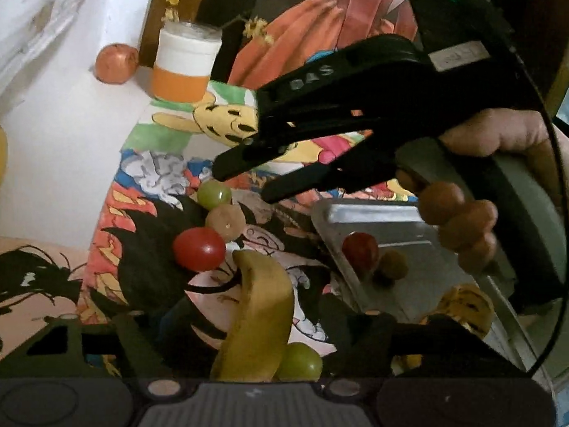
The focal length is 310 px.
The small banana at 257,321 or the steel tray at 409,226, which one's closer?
The small banana
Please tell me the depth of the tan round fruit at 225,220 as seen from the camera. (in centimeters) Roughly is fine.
Approximately 20 cm
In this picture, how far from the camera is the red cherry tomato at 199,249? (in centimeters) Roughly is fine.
Approximately 18 cm
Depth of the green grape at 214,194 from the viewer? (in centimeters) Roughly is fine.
Approximately 23 cm
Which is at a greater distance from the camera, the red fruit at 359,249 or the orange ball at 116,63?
The orange ball
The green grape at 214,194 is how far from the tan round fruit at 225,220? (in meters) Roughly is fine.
Approximately 0.03 m
